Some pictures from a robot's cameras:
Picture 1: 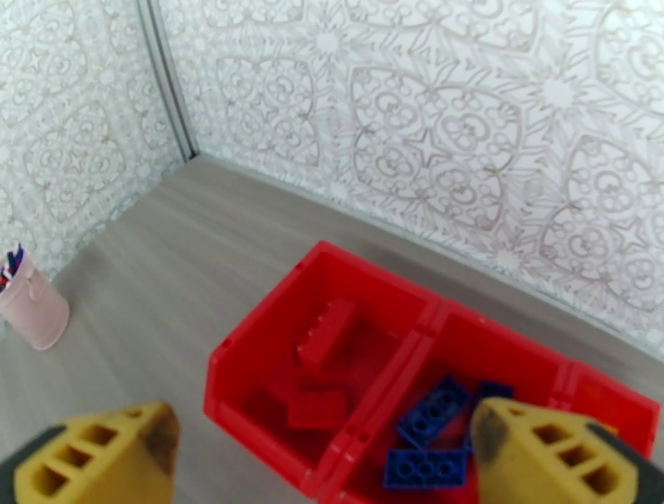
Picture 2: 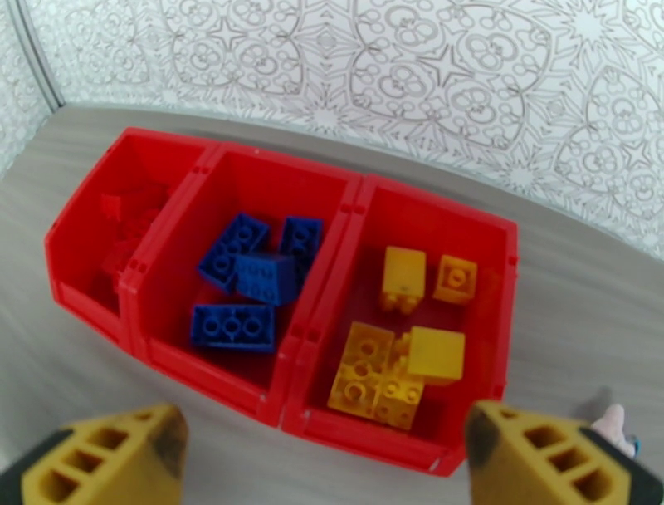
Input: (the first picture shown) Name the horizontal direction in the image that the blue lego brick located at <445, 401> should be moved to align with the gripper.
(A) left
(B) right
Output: (A)
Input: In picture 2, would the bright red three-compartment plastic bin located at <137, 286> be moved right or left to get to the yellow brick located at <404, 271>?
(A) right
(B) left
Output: (A)
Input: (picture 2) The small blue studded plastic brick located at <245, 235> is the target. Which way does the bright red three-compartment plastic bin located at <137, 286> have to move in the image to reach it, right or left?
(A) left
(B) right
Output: (B)
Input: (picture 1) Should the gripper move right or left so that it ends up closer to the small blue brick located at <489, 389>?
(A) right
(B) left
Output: (A)
